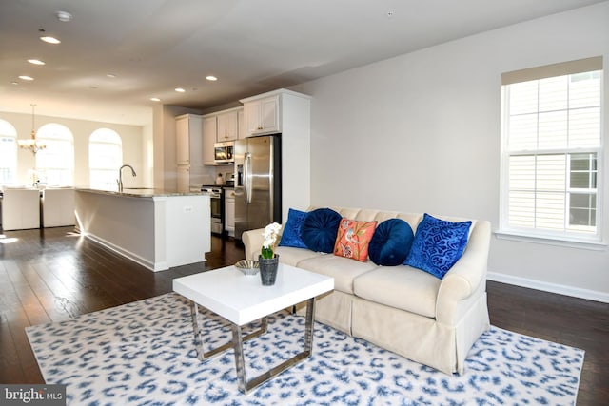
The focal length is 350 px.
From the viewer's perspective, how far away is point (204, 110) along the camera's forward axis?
26.7ft

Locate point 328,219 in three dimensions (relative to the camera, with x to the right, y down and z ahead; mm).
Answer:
(223, 149, 3217)

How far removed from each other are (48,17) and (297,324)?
12.3ft

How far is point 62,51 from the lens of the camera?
4.38 metres

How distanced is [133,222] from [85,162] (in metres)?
6.73

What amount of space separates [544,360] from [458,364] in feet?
2.09

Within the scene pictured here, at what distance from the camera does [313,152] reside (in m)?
5.63

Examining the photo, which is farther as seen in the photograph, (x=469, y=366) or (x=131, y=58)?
(x=131, y=58)

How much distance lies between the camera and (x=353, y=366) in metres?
2.10

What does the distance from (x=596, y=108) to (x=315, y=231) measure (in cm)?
282

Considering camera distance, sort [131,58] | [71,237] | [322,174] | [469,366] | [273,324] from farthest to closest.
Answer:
[71,237] → [322,174] → [131,58] → [273,324] → [469,366]

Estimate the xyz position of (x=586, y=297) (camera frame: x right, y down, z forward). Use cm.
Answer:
(263, 88, 326)

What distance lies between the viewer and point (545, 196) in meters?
3.56

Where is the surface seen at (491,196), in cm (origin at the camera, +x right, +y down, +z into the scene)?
(203, -7, 379)

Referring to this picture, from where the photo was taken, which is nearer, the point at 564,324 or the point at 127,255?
the point at 564,324

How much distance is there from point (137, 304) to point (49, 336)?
711 millimetres

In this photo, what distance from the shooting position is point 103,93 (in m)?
6.64

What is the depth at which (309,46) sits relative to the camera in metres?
4.16

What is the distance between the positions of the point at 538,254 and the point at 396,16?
2.76m

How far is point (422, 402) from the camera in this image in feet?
5.79

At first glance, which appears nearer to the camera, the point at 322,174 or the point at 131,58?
the point at 131,58

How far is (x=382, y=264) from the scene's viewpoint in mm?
2658

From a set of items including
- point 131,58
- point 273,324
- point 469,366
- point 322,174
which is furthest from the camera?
point 322,174
